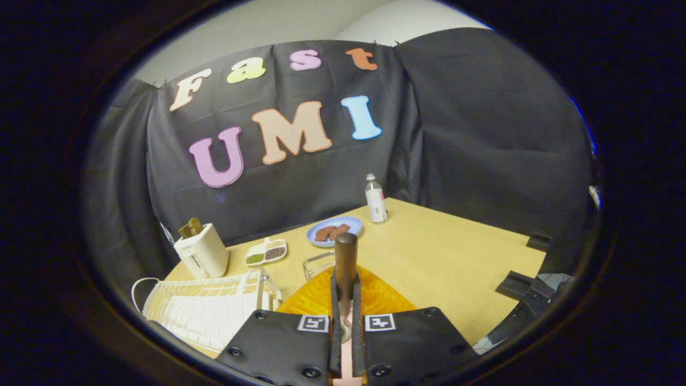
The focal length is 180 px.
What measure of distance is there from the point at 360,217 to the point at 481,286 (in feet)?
1.85

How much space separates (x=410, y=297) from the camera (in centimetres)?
25.4

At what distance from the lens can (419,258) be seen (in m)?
0.37

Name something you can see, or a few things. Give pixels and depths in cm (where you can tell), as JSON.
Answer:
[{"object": "cream toaster", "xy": [202, 250], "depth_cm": 35.3}, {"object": "clear basket", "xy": [317, 264]}, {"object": "small bottle", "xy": [375, 198], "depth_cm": 61.1}, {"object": "blue dish", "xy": [335, 231]}, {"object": "white wire rack", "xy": [207, 309]}, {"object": "spoon", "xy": [345, 258], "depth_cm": 9.7}]

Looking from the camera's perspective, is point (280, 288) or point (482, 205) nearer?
point (280, 288)

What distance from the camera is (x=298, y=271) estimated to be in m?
0.41

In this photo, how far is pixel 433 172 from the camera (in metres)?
1.02

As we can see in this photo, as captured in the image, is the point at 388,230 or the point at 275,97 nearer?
the point at 388,230

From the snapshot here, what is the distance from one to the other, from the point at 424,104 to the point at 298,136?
0.81 meters

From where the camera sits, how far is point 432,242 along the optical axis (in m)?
0.42

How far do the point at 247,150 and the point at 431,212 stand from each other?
34.48 inches

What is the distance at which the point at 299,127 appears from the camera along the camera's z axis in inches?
31.23

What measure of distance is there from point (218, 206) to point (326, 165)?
62.2cm

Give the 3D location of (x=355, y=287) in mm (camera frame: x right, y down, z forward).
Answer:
(6, 65, 100)

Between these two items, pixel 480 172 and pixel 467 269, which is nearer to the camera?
pixel 467 269

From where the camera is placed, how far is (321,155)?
0.86 m

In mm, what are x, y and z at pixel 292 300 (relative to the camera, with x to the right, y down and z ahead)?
(-32, 68, 84)

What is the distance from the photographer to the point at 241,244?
0.66 meters
